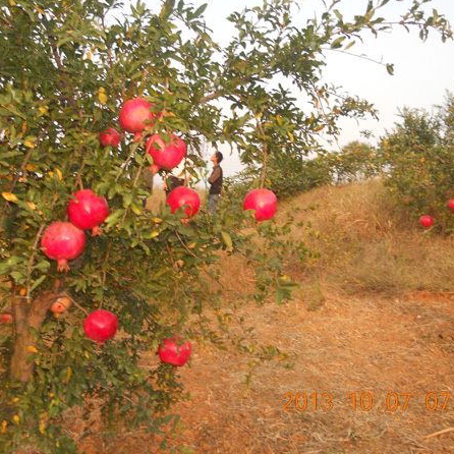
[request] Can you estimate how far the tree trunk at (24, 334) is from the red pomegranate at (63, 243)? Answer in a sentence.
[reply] The vector from the red pomegranate at (63, 243) to the tree trunk at (24, 334) has a length of 1.4 ft.
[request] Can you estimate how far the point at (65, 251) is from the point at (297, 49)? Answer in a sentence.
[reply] The vector from the point at (297, 49) to the point at (65, 251) has a length of 2.3 ft.
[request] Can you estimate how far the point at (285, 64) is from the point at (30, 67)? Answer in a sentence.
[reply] The vector from the point at (30, 67) to the point at (285, 64) has a length of 2.0 ft.
